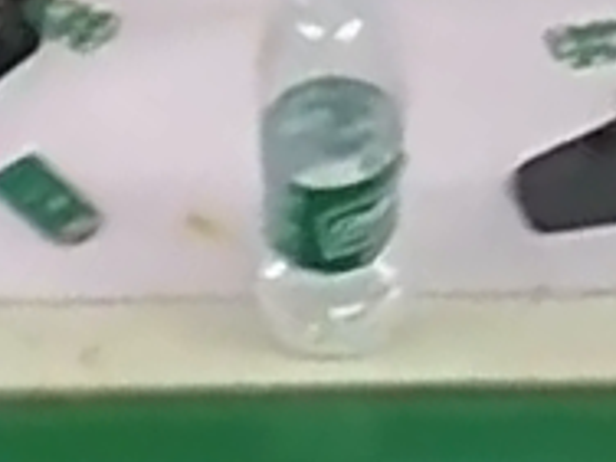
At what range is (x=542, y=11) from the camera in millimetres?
1035

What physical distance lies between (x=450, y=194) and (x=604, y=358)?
0.12 metres

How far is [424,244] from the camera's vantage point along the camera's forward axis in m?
0.90

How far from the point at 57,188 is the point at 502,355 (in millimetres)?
238

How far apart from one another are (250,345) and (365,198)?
11.9 cm

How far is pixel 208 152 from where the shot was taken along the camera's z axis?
3.163 feet

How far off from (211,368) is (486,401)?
0.415 ft

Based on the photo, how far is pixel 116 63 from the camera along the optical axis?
1017 mm

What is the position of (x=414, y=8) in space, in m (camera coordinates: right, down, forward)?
(0.056, -0.118, 1.012)

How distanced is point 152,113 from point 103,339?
15.3cm

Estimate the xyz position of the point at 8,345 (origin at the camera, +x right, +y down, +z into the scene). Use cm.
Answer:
(-13.9, 5.3, 88.2)

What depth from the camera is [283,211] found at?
31.88 inches

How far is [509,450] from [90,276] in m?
0.22

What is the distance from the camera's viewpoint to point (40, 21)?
40.05 inches

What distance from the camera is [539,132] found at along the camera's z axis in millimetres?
966

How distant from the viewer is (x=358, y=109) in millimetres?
793

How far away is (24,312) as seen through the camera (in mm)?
893

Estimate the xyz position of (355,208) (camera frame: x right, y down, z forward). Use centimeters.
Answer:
(2.0, -1.0, 79.6)
